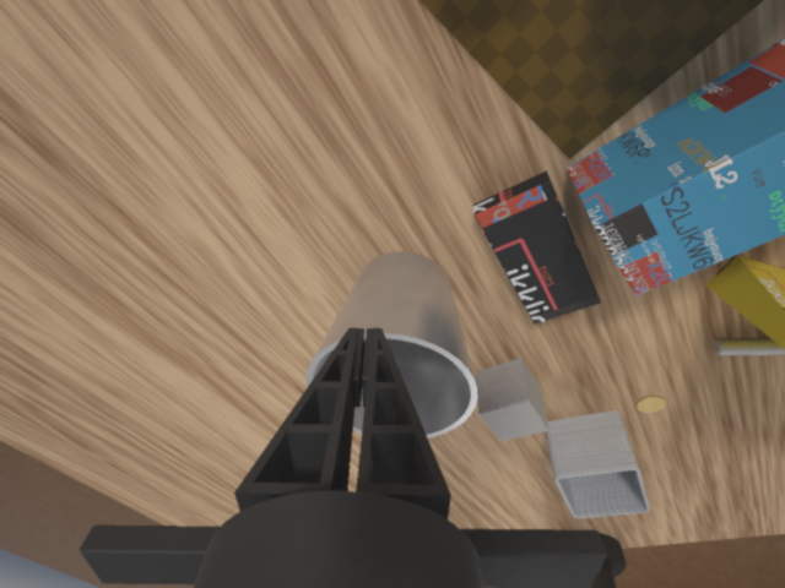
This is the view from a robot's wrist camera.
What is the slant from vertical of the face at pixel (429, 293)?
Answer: 9 deg.
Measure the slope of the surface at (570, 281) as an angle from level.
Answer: 0 deg.
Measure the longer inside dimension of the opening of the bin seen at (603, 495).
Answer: 6.4 centimetres.
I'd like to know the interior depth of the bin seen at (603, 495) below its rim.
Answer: 4.3 centimetres.
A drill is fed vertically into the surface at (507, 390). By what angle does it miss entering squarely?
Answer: 90 deg.
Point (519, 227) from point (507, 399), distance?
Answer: 11.8 centimetres.
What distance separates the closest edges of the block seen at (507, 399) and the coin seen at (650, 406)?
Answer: 7.0 centimetres.
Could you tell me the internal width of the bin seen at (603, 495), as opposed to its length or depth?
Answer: 5.1 centimetres.
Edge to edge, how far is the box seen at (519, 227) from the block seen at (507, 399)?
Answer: 4.2 centimetres.
